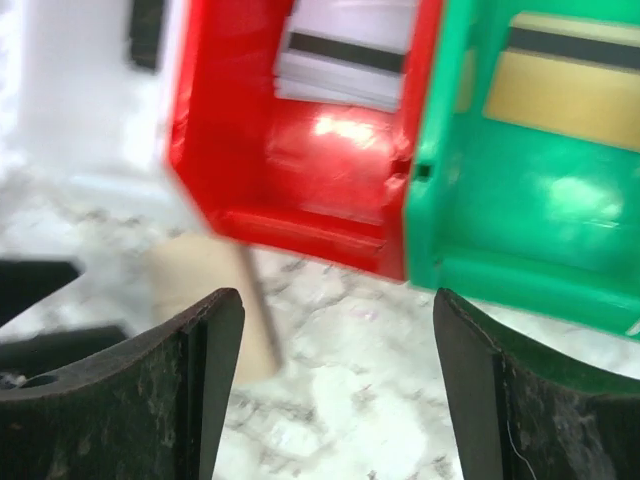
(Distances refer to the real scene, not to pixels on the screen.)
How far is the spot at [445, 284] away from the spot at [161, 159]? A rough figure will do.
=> It's about 15 centimetres.
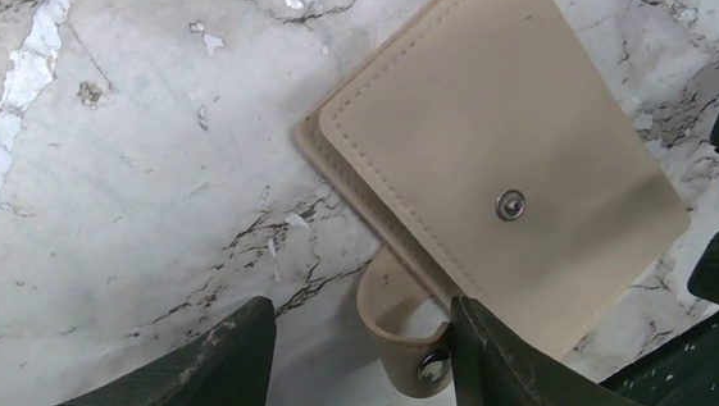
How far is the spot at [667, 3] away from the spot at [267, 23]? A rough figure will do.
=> It's about 13 centimetres.
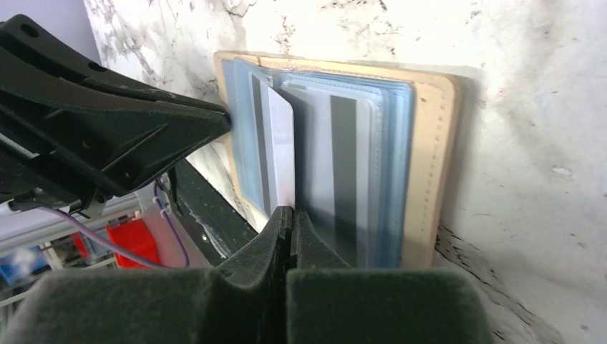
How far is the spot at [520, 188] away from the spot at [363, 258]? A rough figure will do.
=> It's about 7 centimetres.
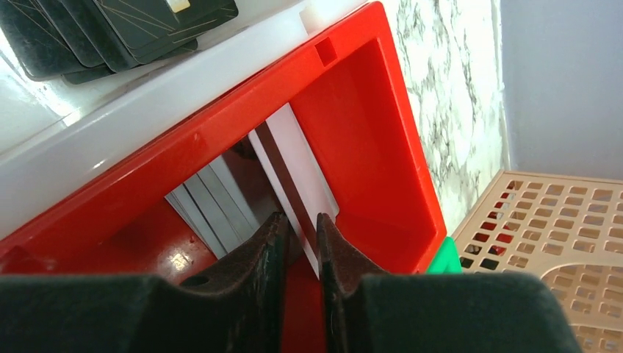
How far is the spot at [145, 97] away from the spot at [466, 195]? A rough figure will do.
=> It's about 37 centimetres.
